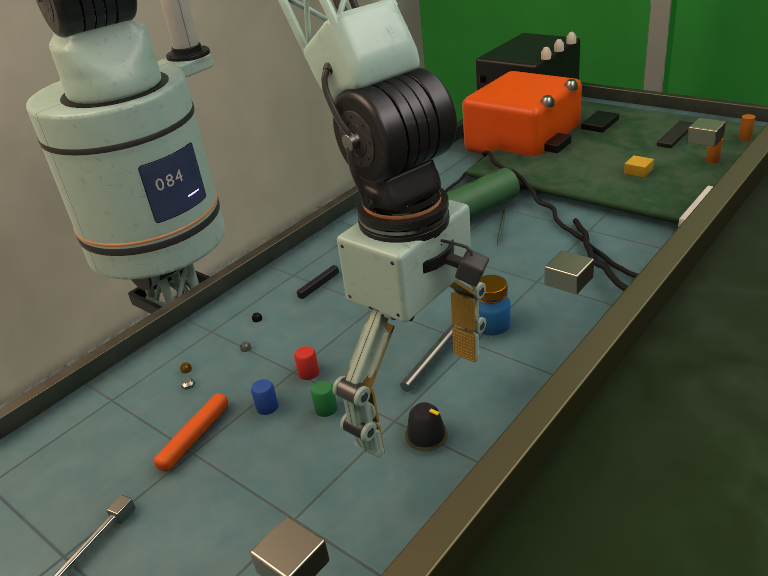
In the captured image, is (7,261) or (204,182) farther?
(7,261)

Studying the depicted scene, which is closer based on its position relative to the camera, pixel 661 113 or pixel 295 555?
pixel 295 555

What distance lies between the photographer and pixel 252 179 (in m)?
2.75

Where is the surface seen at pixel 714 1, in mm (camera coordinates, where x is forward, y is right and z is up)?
(2251, 1022, 886)

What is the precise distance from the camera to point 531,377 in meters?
0.95

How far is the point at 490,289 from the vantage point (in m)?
1.00

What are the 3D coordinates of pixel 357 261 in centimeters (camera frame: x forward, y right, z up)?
(69.9, -2.5, 2.5)

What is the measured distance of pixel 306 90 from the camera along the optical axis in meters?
2.84

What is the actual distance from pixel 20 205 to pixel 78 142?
0.96m

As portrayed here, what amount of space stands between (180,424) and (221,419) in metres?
0.05

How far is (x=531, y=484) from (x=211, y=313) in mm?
743

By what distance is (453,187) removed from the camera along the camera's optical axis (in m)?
1.43

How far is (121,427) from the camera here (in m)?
0.96

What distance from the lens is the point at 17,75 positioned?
6.508 feet

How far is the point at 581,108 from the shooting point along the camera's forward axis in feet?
5.37

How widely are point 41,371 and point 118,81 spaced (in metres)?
1.35

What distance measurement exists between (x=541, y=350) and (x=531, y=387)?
7.7 cm

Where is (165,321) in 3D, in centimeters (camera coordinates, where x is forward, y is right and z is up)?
(112.6, -33.8, -5.2)

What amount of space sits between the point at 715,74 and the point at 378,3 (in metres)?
2.08

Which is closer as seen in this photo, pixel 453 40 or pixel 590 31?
pixel 590 31

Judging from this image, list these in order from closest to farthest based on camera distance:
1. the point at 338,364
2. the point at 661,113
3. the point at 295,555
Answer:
the point at 295,555 < the point at 338,364 < the point at 661,113

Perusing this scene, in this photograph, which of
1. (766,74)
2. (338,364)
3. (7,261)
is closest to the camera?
(338,364)

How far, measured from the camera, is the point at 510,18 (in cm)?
271.8
